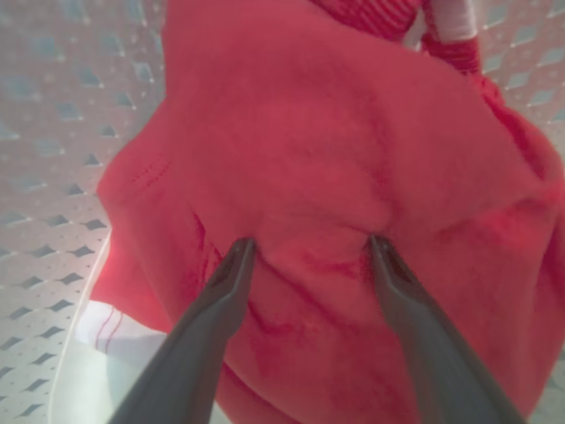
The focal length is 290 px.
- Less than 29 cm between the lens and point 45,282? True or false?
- true
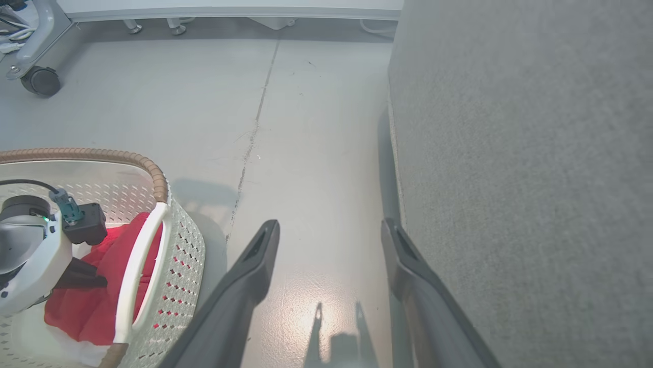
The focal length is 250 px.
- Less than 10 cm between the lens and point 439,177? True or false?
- false
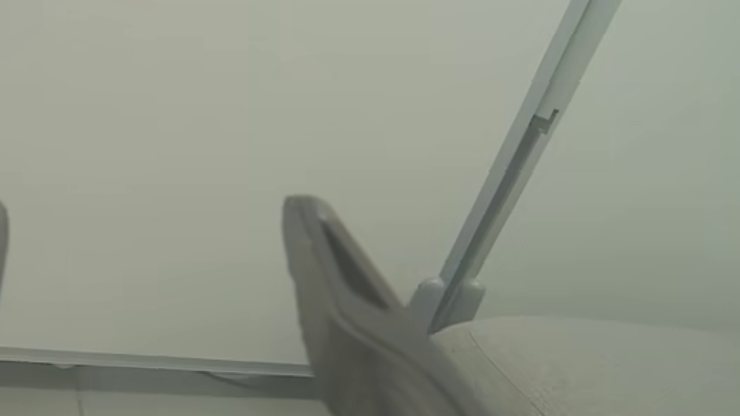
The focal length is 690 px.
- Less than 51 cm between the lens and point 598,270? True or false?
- false
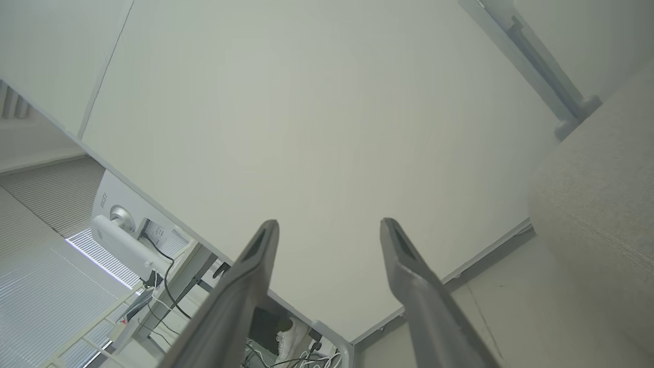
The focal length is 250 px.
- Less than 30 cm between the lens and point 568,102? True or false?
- false
